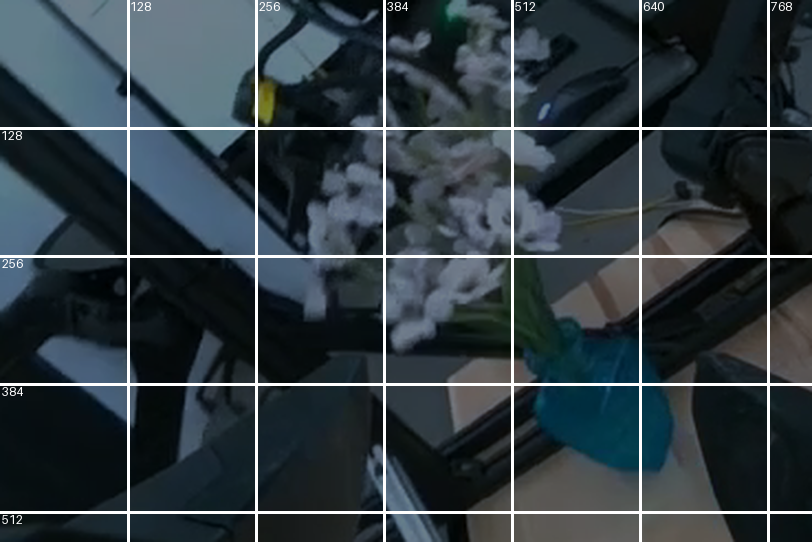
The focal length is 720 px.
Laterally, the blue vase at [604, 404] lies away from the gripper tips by 7.2 cm right.
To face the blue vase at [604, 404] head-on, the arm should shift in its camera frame down.
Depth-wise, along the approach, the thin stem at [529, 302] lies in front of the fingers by 27.7 cm.
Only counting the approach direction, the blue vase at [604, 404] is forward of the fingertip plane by 32.3 cm.
